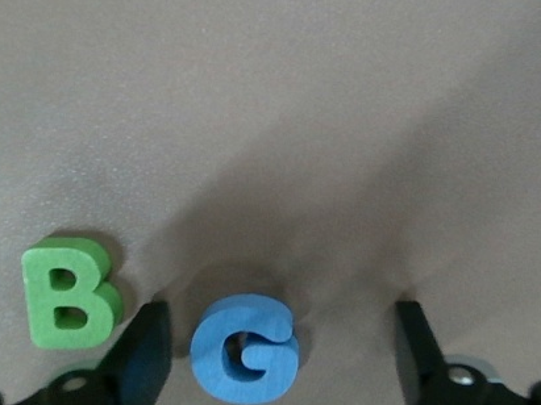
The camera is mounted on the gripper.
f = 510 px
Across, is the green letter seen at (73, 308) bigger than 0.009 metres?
Yes.
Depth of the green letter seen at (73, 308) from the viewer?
0.150 metres.
